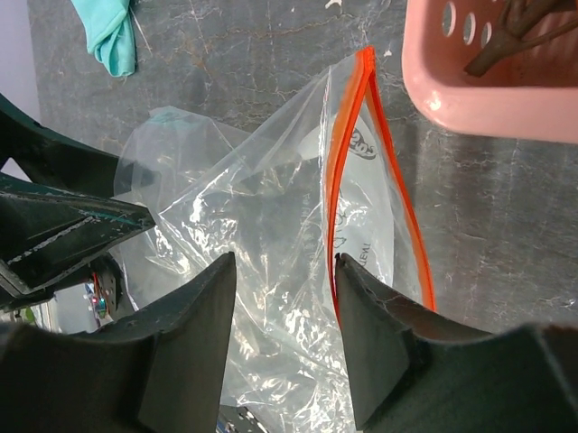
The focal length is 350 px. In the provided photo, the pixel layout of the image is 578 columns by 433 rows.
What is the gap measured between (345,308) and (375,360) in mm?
39

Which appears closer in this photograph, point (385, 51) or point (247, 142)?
point (385, 51)

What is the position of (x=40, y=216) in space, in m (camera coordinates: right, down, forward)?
(-0.137, -0.001, 0.193)

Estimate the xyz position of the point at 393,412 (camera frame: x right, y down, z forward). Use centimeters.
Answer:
(2.2, 4.0, 7.2)

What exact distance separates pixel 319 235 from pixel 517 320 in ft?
0.385

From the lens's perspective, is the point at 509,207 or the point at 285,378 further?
the point at 285,378

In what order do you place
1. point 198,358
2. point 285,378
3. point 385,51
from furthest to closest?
1. point 285,378
2. point 385,51
3. point 198,358

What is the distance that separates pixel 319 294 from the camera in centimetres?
24.1

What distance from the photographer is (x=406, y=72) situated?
0.306 feet

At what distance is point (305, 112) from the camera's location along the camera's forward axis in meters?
0.222

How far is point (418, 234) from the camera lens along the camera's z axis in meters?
0.184

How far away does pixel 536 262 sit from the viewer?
0.154 meters

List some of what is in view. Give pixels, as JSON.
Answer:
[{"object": "zipper", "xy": [336, 180]}]

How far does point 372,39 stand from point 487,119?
12.4 cm

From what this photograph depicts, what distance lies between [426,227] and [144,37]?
0.312m

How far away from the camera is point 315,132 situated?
0.722 feet

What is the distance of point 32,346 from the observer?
3.5cm

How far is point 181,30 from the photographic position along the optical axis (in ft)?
0.958
